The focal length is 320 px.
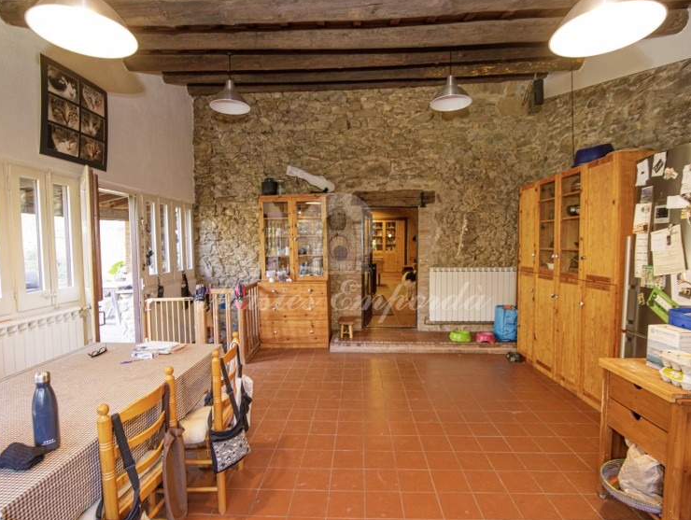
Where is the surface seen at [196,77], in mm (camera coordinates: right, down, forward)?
(-2038, -2501, 4421)

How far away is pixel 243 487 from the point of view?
2.14m

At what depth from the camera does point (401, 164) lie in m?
5.11

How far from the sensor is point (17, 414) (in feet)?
4.97

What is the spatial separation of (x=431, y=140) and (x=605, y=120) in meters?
2.13

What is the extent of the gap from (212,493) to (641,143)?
4.90 metres

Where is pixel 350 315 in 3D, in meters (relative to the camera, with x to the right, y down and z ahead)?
(0.08, 0.90, 5.32)

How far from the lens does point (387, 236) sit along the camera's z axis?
38.7 ft

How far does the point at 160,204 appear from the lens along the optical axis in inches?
179

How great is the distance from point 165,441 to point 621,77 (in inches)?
204

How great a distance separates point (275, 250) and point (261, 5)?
3058mm

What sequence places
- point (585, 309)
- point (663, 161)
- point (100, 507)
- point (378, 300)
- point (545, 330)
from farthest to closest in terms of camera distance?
1. point (378, 300)
2. point (545, 330)
3. point (585, 309)
4. point (663, 161)
5. point (100, 507)

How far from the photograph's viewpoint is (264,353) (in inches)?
183

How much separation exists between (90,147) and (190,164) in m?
2.00

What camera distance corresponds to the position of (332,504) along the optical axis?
1.99m

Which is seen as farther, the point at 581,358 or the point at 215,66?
the point at 215,66

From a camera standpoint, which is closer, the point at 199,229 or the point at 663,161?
the point at 663,161

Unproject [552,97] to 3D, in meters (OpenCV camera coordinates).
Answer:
(2.91, -2.29, 4.57)

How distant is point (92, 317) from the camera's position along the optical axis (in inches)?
129

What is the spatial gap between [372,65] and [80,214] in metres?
3.65

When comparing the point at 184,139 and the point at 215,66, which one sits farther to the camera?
the point at 184,139

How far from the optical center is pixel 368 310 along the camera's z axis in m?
5.63

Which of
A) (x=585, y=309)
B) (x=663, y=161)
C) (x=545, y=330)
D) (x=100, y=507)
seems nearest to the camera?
(x=100, y=507)
